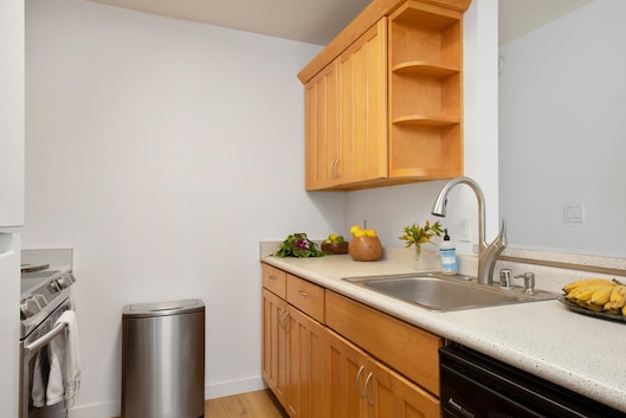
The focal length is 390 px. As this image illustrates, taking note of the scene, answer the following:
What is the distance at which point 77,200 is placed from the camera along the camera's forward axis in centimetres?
231

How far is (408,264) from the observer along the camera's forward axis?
6.83ft

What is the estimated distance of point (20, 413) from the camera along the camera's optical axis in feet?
3.68

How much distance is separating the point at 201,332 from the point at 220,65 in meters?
1.73

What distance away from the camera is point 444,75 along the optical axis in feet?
6.13

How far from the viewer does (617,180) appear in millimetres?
2093

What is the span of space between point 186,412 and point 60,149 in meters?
1.67

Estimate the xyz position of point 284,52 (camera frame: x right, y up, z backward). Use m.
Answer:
(-0.20, 1.11, -2.82)

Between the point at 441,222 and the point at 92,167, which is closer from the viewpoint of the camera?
the point at 441,222

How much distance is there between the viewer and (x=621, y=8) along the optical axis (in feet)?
6.99

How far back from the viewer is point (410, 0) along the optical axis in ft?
5.52

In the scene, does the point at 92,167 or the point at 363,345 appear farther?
the point at 92,167

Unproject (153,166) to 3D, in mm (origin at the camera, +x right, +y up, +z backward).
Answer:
(-1002, 265, -2473)

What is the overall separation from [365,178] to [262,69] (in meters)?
1.29

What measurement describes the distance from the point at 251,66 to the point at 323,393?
2.15 meters

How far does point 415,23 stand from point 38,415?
2183 mm

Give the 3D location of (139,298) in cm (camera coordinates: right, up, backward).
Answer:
(-107, -55, -238)

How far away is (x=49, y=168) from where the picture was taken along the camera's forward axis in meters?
2.27

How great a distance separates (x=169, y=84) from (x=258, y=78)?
587 millimetres

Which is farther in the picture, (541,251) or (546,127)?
(546,127)

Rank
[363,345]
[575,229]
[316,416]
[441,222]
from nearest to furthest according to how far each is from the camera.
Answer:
1. [363,345]
2. [316,416]
3. [441,222]
4. [575,229]

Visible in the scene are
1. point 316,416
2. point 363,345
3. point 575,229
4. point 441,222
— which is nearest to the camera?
point 363,345

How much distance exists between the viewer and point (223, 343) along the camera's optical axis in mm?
2559
